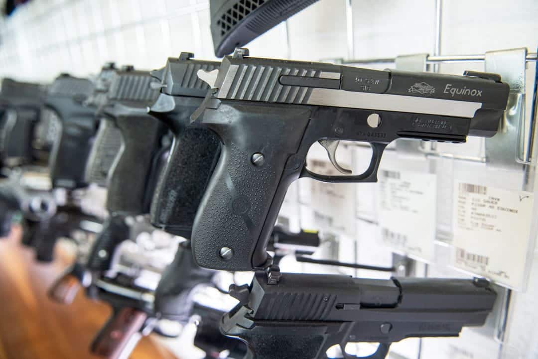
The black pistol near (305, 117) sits 37 centimeters from the camera.
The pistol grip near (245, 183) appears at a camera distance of 38 centimeters.
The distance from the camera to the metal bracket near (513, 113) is 38 centimeters.
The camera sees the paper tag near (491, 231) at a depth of 39 centimeters.
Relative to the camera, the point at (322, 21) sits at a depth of 50 centimeters.
